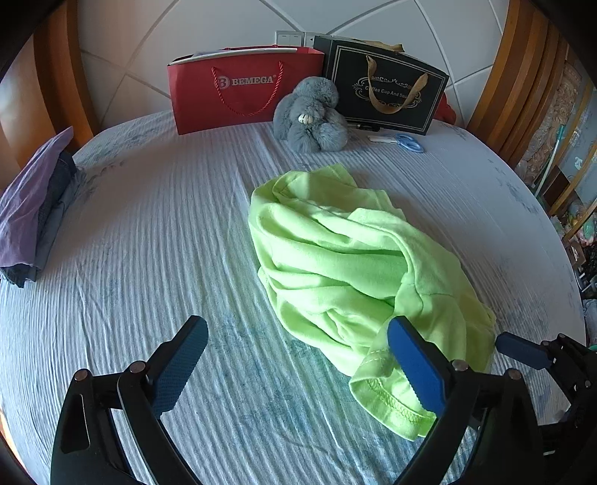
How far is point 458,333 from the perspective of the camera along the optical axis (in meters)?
0.110

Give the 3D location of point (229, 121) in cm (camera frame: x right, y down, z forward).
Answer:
(-12.5, -24.8, 36.9)

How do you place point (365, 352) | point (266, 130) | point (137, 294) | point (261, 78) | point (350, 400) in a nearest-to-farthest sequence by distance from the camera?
point (365, 352) → point (350, 400) → point (137, 294) → point (261, 78) → point (266, 130)

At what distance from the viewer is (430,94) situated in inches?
13.81

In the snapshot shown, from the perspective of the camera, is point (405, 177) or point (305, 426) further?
point (405, 177)

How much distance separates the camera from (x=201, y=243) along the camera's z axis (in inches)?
9.37

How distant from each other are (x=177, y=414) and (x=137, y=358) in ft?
0.215

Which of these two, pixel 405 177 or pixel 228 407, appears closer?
pixel 228 407

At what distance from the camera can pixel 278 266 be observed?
7.36 inches

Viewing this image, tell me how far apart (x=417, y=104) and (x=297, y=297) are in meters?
0.495

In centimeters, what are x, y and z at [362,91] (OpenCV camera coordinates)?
(12.9, -31.2, 34.9)

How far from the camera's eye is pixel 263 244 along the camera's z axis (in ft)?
0.635

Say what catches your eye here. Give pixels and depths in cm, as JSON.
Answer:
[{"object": "blue-and-white striped bedspread", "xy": [149, 231], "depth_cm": 24.1}, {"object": "grey plush toy", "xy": [310, 116], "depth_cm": 30.5}, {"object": "crumpled lime-green T-shirt", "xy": [347, 261], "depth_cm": 14.4}, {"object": "black gift bag", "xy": [388, 90], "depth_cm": 34.2}, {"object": "red BEMEGA bag", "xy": [243, 90], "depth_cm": 31.4}]

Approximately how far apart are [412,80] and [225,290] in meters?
0.500

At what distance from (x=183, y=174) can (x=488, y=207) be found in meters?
0.554

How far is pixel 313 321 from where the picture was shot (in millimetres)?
170

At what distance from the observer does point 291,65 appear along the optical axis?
29.0 cm

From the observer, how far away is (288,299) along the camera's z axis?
0.578ft
